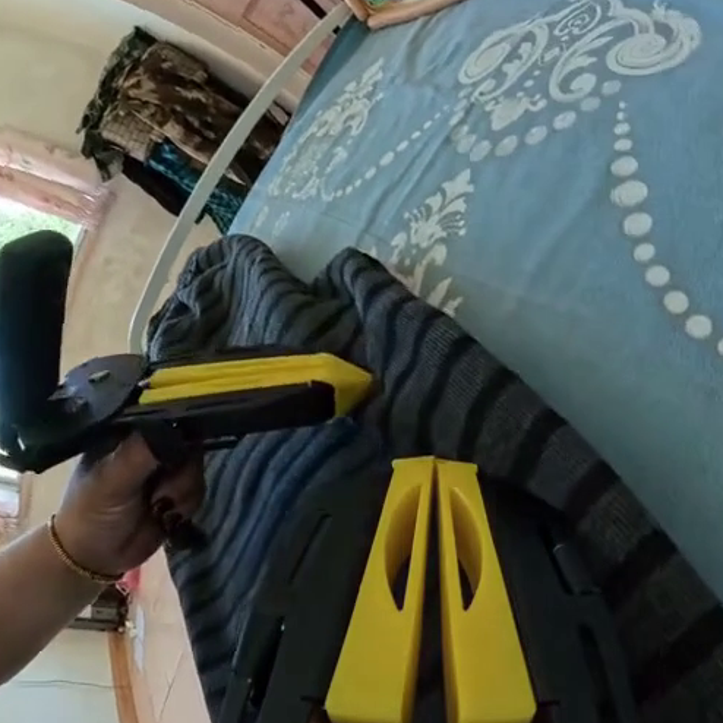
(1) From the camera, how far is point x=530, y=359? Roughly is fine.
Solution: 164 millimetres.
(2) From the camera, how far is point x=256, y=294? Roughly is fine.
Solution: 324 millimetres.
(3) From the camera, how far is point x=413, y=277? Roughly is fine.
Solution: 250 millimetres.
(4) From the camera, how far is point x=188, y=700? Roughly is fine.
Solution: 1405 millimetres.
